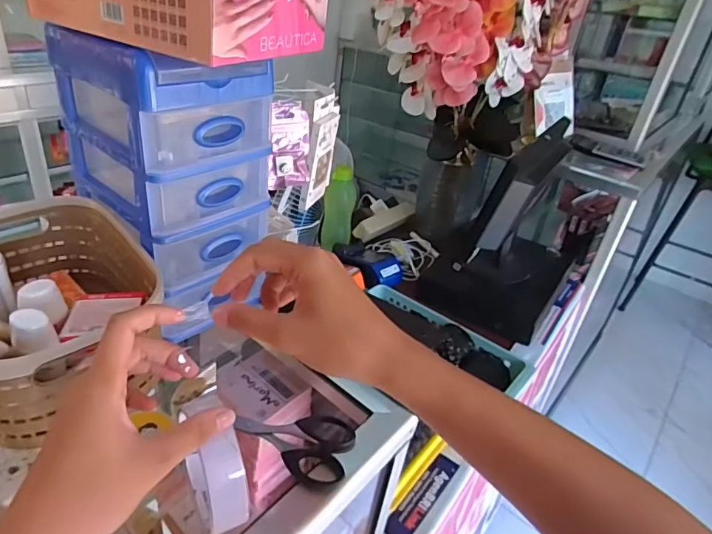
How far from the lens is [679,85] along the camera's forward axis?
1.43 m

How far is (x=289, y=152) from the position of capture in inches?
21.87

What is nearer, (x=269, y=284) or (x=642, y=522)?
(x=642, y=522)

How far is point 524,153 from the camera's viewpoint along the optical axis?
756mm

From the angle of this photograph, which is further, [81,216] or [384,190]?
[384,190]

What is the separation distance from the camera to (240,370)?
0.51 meters

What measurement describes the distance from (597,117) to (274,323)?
1.30 meters

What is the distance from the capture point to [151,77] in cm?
32.6

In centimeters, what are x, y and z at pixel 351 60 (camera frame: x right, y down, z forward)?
(-3.5, -121.9, 272.4)

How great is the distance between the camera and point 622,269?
7.340ft

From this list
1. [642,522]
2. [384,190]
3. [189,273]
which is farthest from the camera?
[384,190]

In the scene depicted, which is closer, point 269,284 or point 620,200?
point 269,284

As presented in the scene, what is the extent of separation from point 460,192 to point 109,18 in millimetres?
926

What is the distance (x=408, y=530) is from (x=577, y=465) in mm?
393

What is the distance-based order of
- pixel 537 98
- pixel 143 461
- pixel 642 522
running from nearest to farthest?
pixel 143 461
pixel 642 522
pixel 537 98

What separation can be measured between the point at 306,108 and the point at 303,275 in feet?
1.06

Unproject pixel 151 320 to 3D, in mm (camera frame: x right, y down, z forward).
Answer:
(-125, 32, 281)

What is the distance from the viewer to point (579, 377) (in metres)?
1.84

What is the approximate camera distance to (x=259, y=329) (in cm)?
28.1

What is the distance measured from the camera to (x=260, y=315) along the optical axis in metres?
0.28

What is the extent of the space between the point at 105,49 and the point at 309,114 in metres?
0.25

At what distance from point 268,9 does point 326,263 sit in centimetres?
18.7

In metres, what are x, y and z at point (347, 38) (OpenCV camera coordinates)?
(-0.055, -1.329, 2.673)
